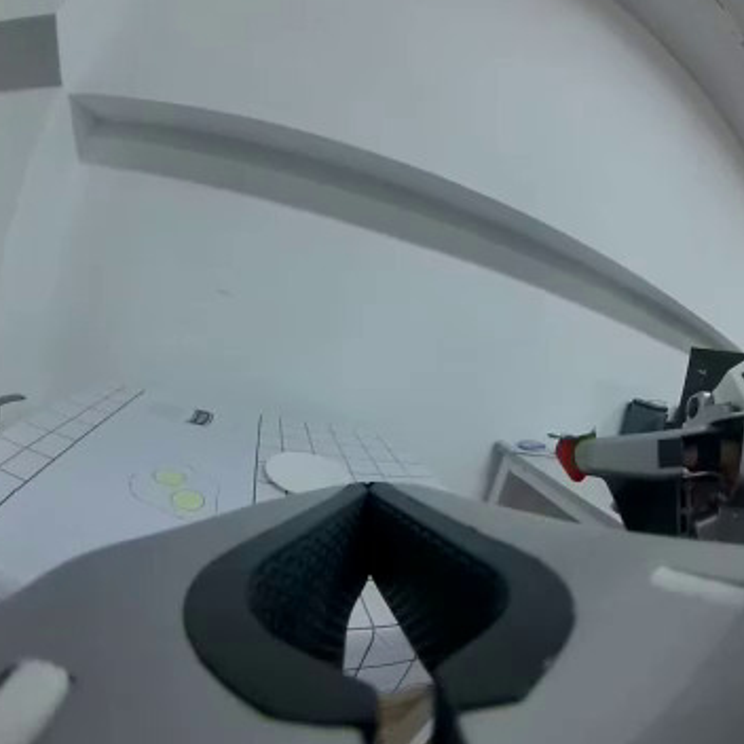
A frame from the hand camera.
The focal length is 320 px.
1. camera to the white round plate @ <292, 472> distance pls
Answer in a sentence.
From the lens, the white round plate @ <292, 472> is about 52.5 centimeters away.
